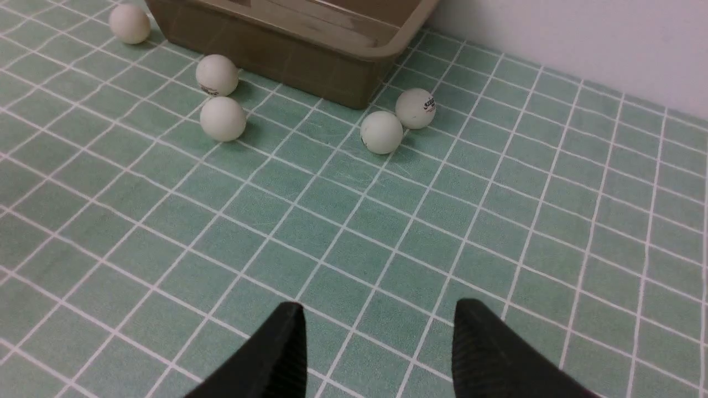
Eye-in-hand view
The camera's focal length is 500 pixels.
the balls at pixel (381, 132) camera depth (cm): 45
the point at (52, 296) vs the checked cloth at pixel (387, 221) closest: point at (52, 296)
distance from camera to the point at (567, 336) (cm): 38
the point at (450, 47) minus the point at (214, 159) depth (cm): 15
the point at (255, 278) camera depth (cm): 38
the point at (685, 169) z distance from camera (cm): 51
